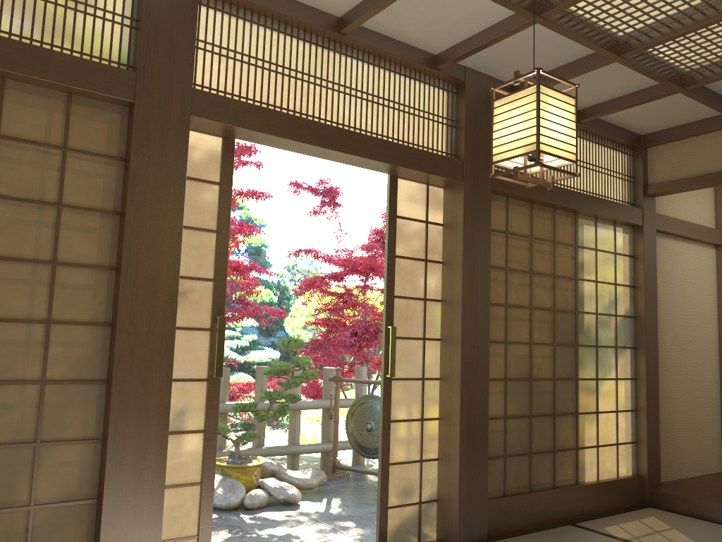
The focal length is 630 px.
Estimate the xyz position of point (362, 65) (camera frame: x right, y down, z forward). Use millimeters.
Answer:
(6, -1208, 3688)

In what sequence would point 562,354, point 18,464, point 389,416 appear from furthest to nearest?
point 562,354, point 389,416, point 18,464

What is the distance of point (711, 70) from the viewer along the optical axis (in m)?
3.91

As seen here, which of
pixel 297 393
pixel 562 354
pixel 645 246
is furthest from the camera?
pixel 297 393

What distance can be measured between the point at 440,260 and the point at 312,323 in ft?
14.9

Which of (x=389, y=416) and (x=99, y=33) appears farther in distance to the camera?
(x=389, y=416)

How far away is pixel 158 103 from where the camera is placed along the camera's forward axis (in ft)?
9.42

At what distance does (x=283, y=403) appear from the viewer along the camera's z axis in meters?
5.51

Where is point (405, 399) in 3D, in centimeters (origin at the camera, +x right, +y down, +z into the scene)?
(27, 79, 383)

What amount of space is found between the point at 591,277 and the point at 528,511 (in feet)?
5.96

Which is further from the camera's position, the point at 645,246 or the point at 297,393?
the point at 297,393

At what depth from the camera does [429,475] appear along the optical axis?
12.8ft

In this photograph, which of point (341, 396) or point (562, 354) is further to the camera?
point (341, 396)

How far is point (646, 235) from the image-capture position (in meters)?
5.16

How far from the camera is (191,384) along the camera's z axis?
121 inches

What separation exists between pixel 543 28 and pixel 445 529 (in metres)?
3.01

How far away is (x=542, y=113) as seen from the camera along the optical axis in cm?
218

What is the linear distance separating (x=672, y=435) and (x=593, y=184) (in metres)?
2.25

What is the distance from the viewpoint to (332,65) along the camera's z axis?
3565mm

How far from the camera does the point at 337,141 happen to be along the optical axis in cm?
344

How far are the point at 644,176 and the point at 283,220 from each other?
621 centimetres

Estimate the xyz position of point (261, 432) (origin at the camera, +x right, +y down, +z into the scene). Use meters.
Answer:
(-0.96, 1.56, 6.04)

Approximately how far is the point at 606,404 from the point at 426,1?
129 inches
